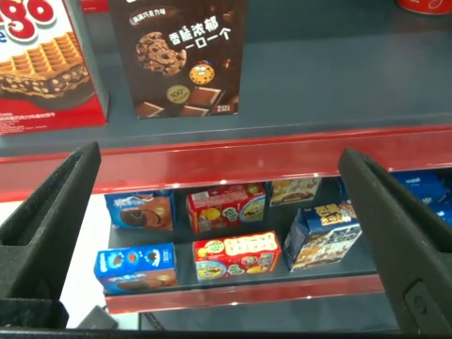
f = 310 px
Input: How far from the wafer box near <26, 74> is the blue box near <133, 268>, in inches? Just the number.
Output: 13.3
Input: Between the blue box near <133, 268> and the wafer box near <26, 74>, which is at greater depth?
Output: blue box
